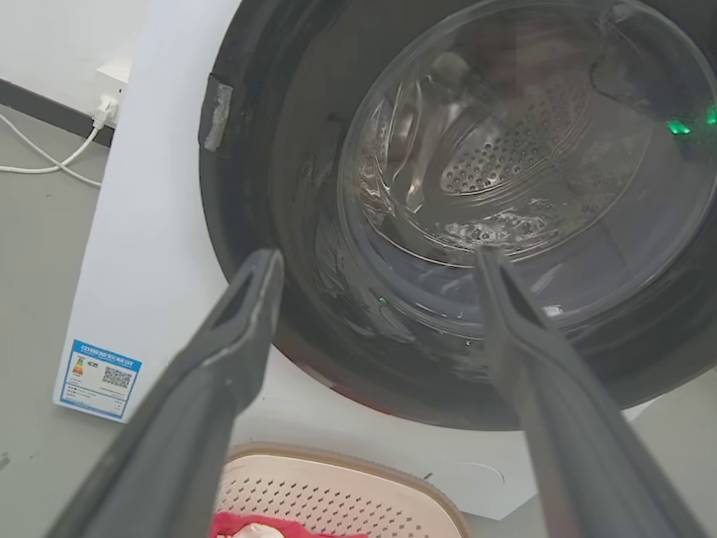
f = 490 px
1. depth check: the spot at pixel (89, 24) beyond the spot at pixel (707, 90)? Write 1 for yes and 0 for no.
1
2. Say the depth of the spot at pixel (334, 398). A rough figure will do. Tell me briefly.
The spot at pixel (334, 398) sits about 21 in away.
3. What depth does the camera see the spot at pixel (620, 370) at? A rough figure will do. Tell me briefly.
Looks like 18 in.
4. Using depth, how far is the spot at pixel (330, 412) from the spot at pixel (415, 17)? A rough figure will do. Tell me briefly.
Just about 17 in.
